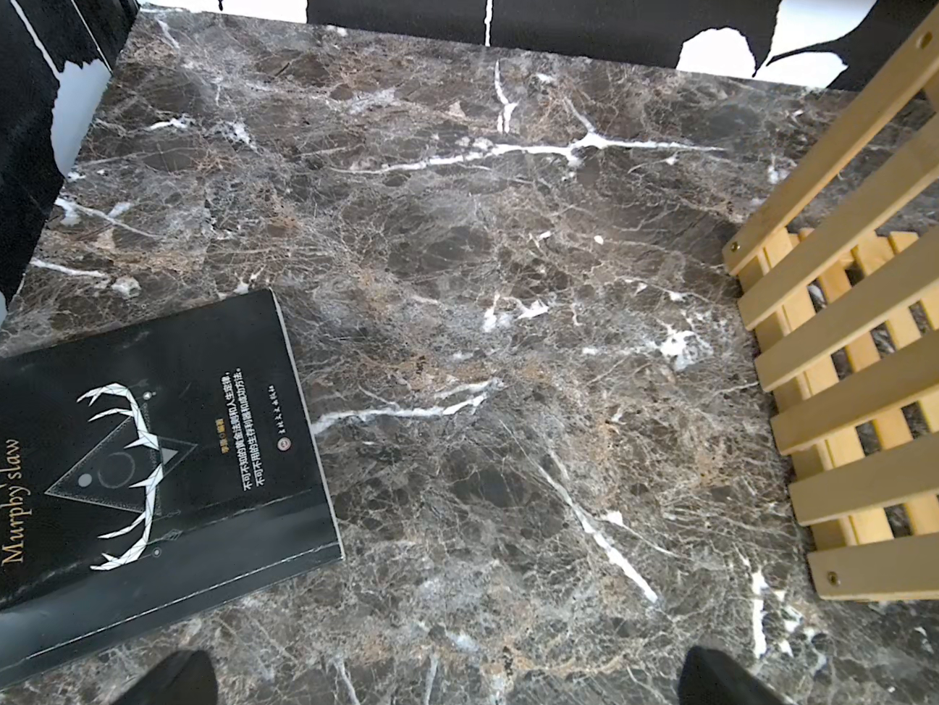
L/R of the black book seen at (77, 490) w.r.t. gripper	Left
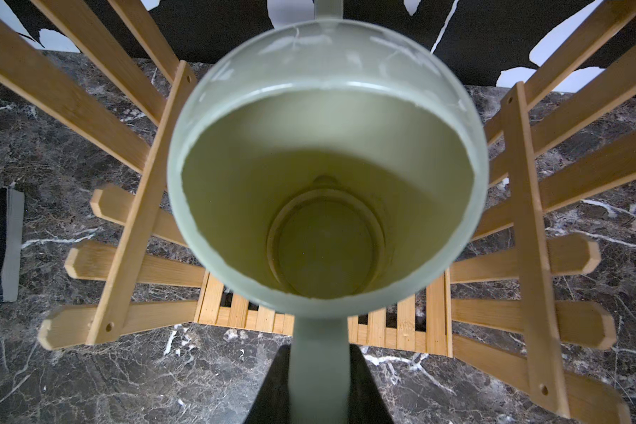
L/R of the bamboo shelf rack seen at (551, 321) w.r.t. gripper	Right
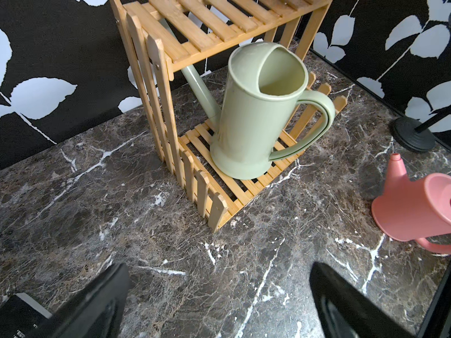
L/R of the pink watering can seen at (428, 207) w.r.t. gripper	Right
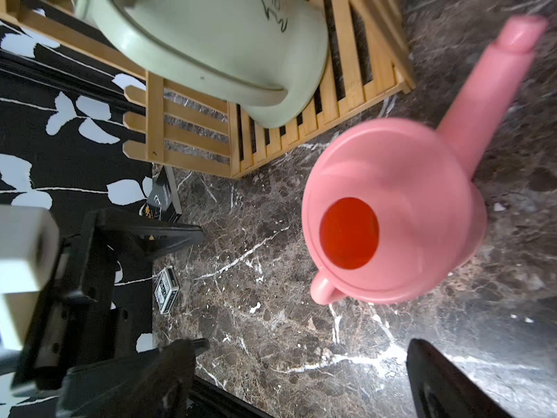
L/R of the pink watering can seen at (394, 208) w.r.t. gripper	Right
